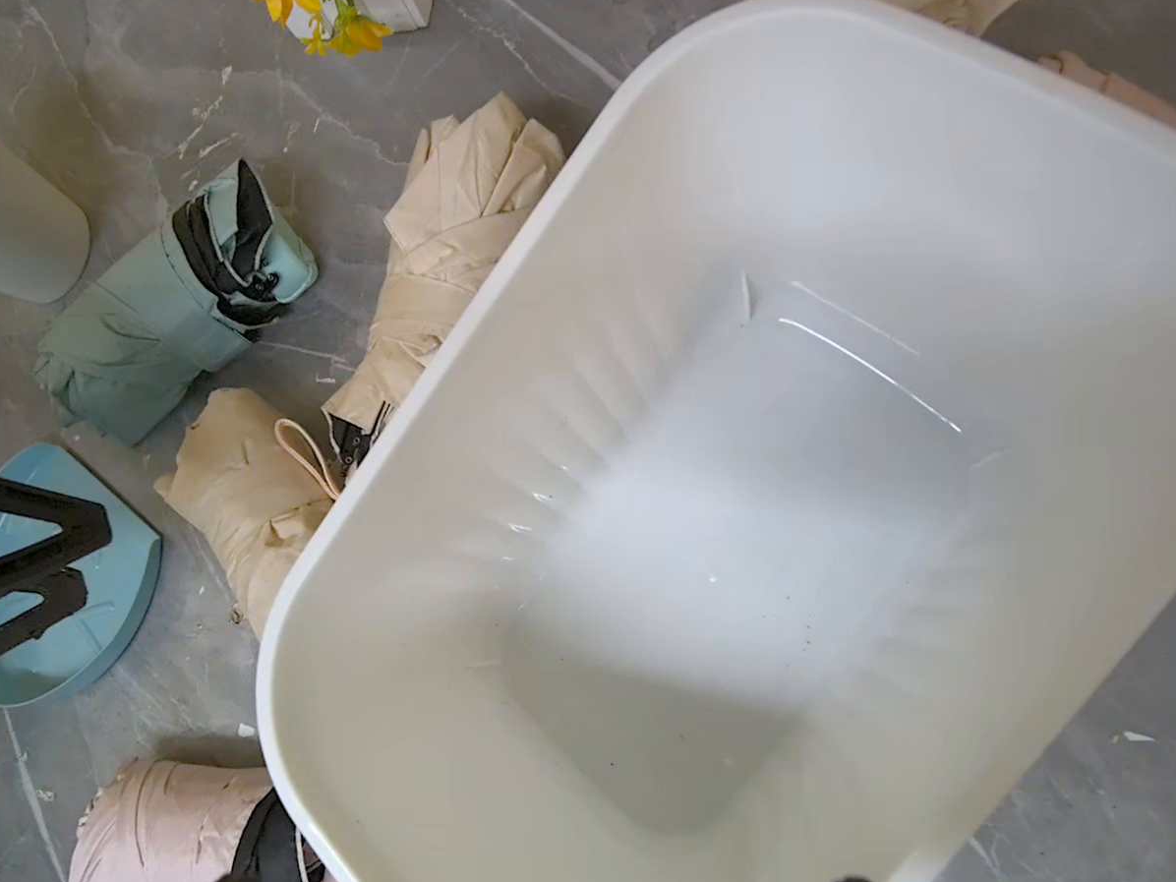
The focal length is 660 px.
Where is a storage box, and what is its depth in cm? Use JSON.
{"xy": [279, 658], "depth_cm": 19.3}
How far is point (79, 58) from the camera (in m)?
0.468
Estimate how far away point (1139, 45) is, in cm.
26.3
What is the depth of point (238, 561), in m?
0.301
